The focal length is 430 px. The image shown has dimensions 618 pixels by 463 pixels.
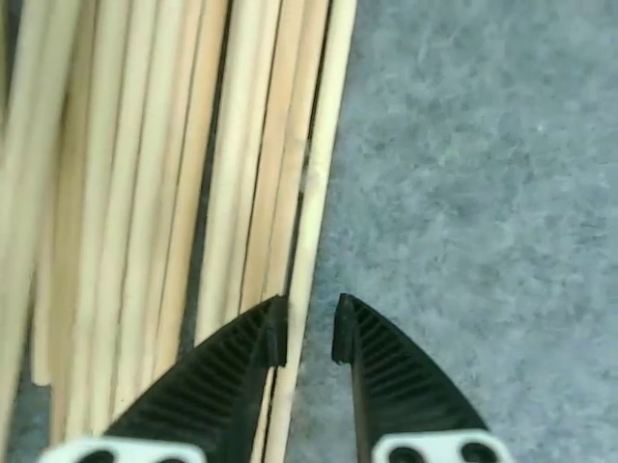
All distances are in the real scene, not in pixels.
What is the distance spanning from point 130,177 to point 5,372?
0.217ft

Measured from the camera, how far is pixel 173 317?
0.129 meters

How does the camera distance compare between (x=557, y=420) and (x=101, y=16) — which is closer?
(x=101, y=16)

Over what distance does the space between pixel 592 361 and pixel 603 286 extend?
2.5 centimetres

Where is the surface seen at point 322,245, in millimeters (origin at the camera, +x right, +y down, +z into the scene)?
(0, 4, 132)

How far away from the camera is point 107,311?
12.6 centimetres

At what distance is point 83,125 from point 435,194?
10.0 centimetres

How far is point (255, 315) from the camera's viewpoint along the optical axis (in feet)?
0.380

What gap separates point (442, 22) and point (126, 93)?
0.288ft

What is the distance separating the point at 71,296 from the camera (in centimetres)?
12.6

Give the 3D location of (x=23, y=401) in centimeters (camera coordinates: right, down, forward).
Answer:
(-9.5, 5.5, 13.9)

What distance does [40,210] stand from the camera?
0.386 feet

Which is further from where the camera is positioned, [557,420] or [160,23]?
[557,420]

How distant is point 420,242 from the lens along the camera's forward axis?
0.132 m

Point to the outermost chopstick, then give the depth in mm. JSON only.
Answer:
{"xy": [314, 184], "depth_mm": 123}

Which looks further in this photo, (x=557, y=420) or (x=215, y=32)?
(x=557, y=420)

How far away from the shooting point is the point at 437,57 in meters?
0.123

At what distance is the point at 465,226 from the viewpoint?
0.132m
